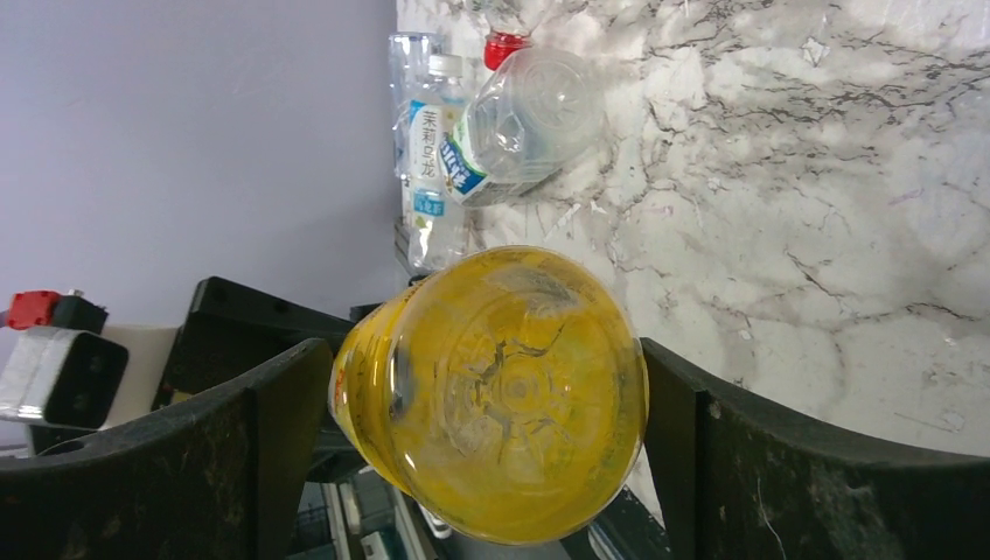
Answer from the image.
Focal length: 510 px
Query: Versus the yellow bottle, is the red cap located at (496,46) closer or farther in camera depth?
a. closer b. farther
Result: b
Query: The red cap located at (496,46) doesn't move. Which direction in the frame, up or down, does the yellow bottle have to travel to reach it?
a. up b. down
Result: a
